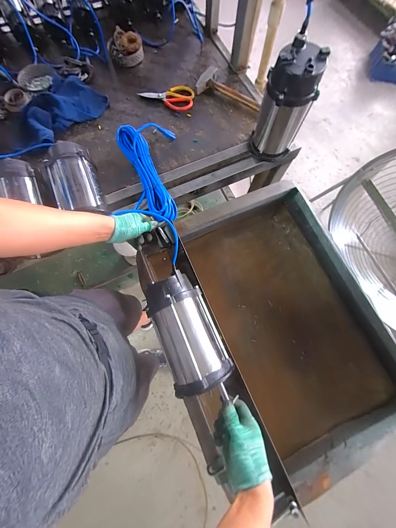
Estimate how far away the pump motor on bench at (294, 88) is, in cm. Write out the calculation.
Edge pixels: (305, 33), (269, 160)
Real span across the line of sight ≈ 37.5 cm
Apparent span = √((305 − 269)² + (160 − 33)²) = 132 px
Focal length ≈ 200 px
Depth = focal length × real span / apparent span = 200 × 37.5 / 132 = 56.8 cm
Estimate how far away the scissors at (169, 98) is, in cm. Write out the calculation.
Edge pixels: (137, 95), (194, 95)
Real span across the line of sight ≈ 21.4 cm
Apparent span = 194 − 137 = 57 px
Depth = focal length × real span / apparent span = 200 × 21.4 / 57 = 75.1 cm
